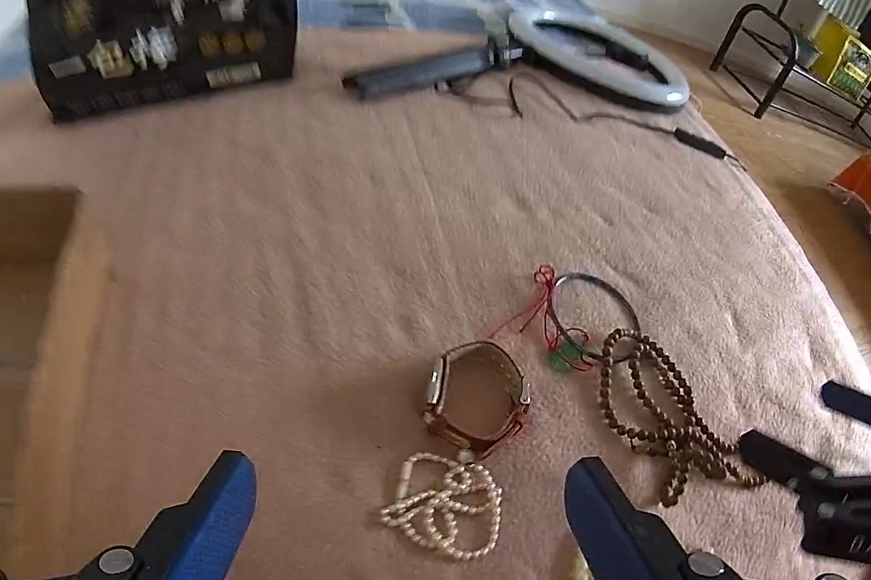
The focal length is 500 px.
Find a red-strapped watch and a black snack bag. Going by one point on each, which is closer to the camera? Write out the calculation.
Red-strapped watch: pixel (477, 401), depth ≈ 26.8 cm
Black snack bag: pixel (161, 20), depth ≈ 31.5 cm
Compare the depths: 26.8 < 31.5
Closer: red-strapped watch
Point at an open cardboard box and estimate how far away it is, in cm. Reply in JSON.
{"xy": [66, 337], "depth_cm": 20.4}
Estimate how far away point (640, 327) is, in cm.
31.5
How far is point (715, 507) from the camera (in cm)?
25.2
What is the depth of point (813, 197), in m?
1.16
